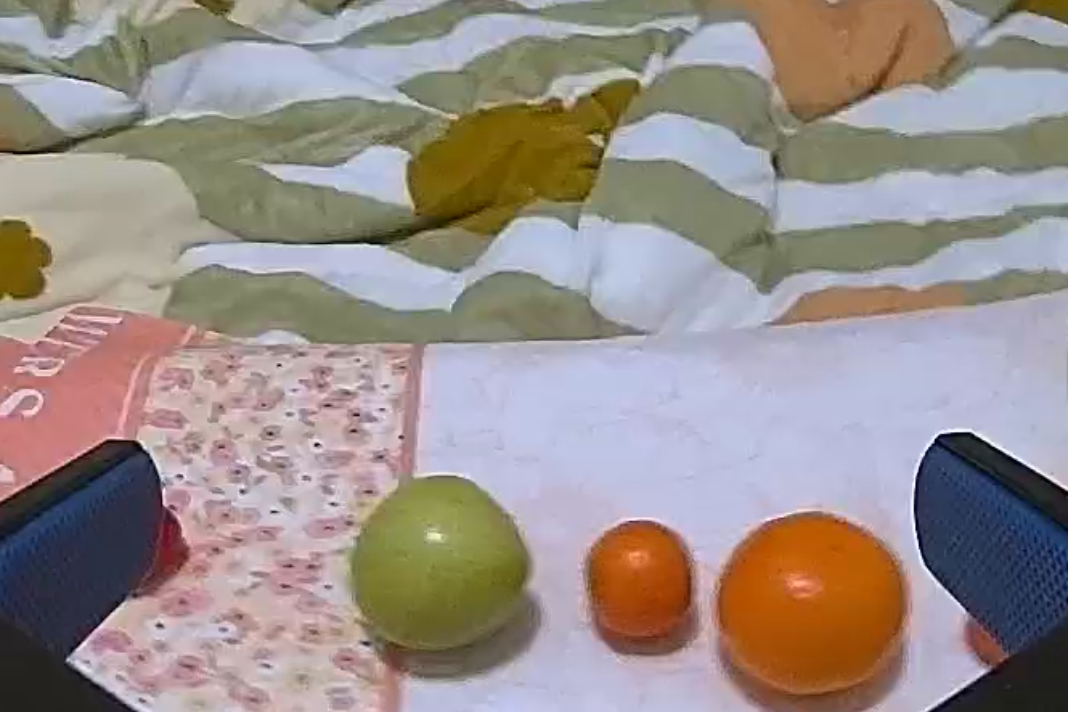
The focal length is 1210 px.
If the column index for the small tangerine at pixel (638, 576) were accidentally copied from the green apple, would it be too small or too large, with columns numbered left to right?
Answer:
too small
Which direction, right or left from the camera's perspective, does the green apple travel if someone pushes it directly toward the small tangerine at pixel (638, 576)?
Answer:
right
